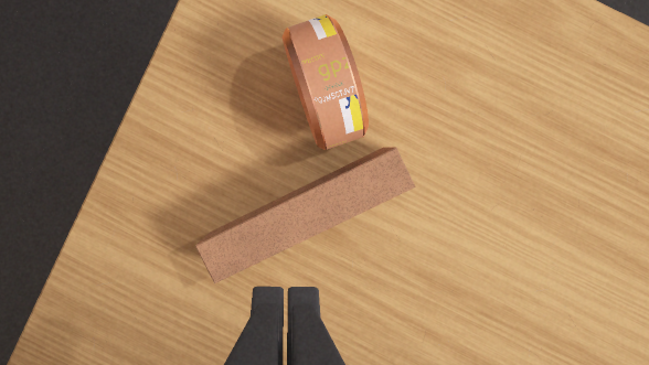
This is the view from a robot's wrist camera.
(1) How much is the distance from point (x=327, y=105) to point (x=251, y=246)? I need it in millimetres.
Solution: roughly 109 mm
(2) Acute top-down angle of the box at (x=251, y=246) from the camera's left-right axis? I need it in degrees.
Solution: roughly 26 deg
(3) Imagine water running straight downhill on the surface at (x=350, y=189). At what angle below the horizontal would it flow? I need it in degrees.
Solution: roughly 0 deg
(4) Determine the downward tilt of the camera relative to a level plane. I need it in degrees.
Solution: roughly 85 deg
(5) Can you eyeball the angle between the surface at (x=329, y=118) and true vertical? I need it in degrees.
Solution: roughly 54 deg
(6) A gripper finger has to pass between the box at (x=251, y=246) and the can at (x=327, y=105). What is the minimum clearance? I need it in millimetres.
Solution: roughly 15 mm
